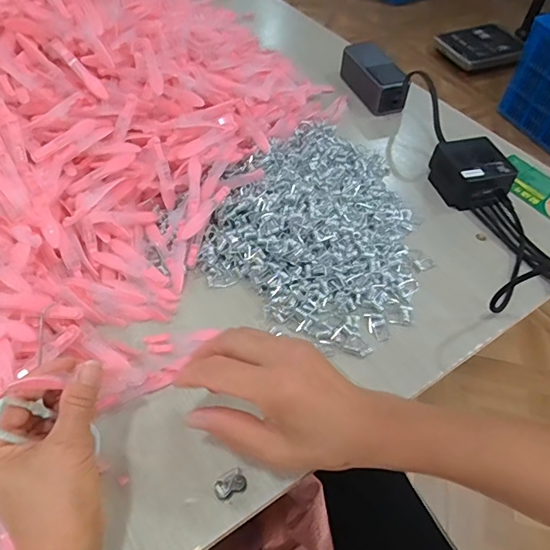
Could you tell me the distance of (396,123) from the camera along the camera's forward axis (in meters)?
0.66

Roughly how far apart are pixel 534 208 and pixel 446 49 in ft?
6.04

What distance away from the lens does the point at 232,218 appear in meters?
0.50

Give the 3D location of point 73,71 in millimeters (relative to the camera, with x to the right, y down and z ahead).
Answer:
(-215, -218, 488)

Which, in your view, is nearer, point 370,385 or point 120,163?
point 370,385

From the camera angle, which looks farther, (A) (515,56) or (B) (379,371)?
(A) (515,56)

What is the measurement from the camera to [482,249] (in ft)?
1.71

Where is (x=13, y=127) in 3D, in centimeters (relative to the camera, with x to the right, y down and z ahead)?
(-25.3, -14.3, 44.1)

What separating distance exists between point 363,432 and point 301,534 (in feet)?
1.15

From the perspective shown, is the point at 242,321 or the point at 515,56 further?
the point at 515,56

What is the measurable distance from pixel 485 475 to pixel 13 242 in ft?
1.43

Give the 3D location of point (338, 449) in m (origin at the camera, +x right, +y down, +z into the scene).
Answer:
(0.039, 0.108, 0.282)

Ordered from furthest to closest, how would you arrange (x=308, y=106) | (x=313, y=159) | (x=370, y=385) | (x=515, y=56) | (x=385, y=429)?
(x=515, y=56) → (x=308, y=106) → (x=313, y=159) → (x=370, y=385) → (x=385, y=429)

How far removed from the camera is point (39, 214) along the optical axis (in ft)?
1.42

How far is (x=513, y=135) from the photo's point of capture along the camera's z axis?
194.3cm

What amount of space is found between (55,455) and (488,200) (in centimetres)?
51.5

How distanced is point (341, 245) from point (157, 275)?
0.632ft

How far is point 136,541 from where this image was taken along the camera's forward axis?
334mm

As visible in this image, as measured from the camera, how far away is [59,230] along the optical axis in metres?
0.45

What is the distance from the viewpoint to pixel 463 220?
545mm

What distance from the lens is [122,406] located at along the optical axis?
0.39 metres

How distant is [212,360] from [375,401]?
0.368 ft

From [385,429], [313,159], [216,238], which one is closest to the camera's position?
[385,429]
